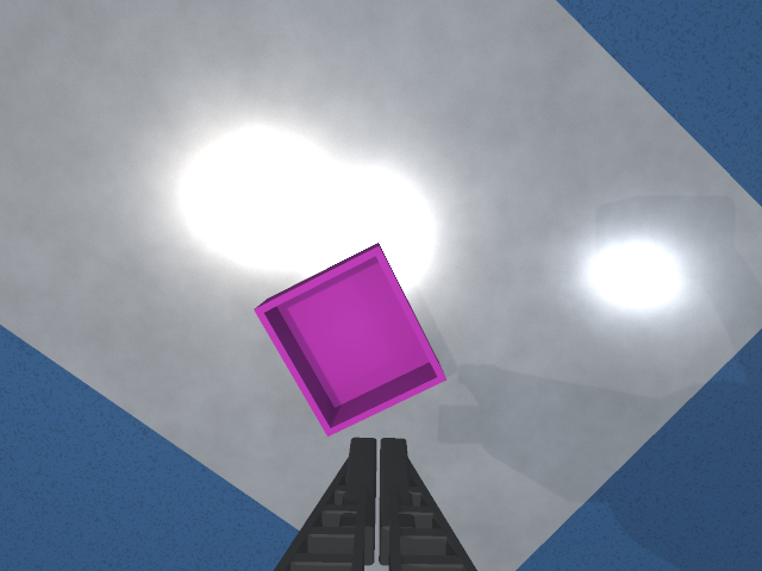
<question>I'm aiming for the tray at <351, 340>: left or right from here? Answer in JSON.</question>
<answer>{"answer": "left"}</answer>
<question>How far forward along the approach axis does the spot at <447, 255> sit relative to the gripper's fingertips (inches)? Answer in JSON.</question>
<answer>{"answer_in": 5}</answer>
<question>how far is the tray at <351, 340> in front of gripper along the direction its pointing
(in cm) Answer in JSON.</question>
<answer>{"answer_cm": 13}</answer>
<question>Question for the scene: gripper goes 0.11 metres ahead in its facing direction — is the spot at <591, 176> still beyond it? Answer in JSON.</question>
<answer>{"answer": true}</answer>
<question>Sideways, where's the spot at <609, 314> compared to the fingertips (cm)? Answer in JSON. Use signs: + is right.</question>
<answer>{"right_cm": 15}</answer>
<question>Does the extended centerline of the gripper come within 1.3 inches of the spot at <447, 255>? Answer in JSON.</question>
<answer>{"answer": false}</answer>
